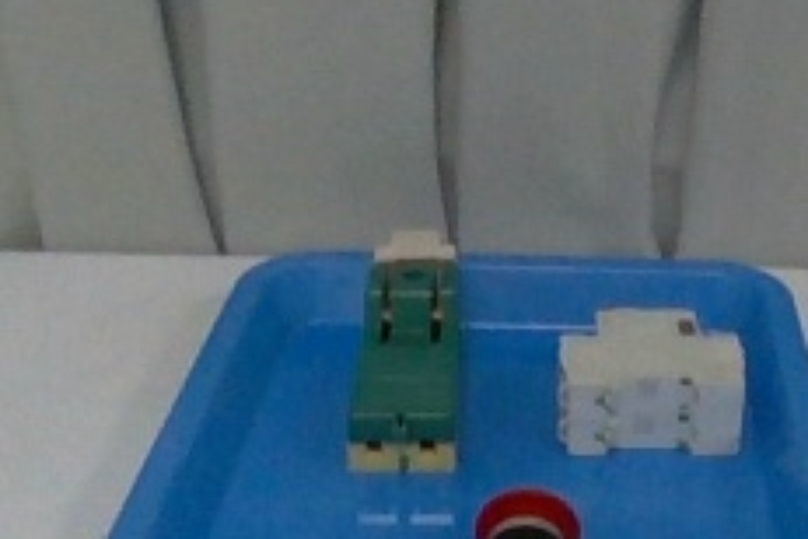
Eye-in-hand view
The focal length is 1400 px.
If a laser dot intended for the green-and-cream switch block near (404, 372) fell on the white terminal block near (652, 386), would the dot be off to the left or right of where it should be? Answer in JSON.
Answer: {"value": "right"}
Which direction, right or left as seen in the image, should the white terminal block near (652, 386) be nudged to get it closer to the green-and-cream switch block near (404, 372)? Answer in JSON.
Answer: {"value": "left"}
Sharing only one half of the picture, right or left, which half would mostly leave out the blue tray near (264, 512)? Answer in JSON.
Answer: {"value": "right"}
